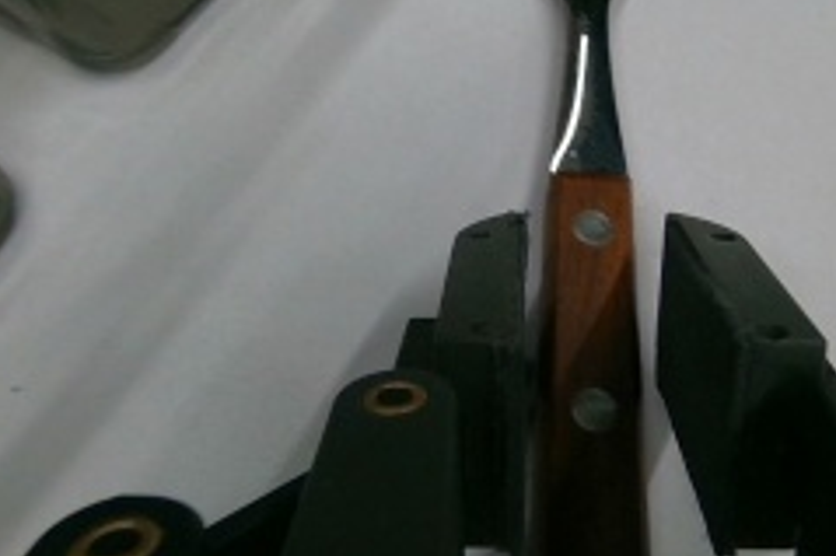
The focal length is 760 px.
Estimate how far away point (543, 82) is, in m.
0.136
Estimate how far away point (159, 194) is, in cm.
12.4
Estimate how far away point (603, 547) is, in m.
0.080
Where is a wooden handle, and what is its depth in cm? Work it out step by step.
Position in the image: (592, 491)
Endpoints: (543, 412), (638, 412)
Size in the image = 638 − 543 = 95 px
Real size ≈ 1.1 cm
Depth = focal length × real size / size in the image = 760 × 1.1 / 95 = 8.8 cm
